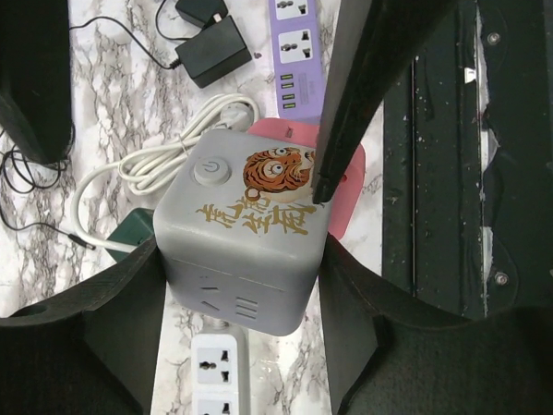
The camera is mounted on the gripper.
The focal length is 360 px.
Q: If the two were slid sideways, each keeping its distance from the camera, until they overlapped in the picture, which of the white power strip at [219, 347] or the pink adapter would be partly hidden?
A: the white power strip
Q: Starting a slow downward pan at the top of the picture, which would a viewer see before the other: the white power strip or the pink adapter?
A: the pink adapter
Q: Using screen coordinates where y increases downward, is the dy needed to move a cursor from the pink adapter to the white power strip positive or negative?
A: positive
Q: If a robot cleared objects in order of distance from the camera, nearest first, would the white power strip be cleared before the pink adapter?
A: no
